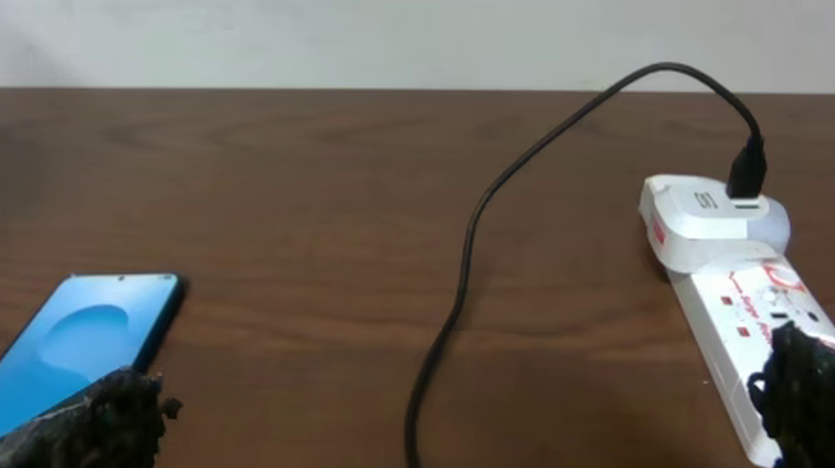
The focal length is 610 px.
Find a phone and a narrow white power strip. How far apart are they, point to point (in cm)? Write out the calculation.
Phone: pixel (93, 331), depth ≈ 32.4 cm
Narrow white power strip: pixel (715, 235), depth ≈ 31.9 cm
Gap across the image ≈ 33.4 cm
Depth gap = 32.4 − 31.9 = 0.5 cm
Straight-line distance = √(gap across the image² + depth gap²) = √(33.4² + 0.5²) = 33.4 cm
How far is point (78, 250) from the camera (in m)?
0.400
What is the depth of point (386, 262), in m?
0.385
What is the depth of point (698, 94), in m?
0.600
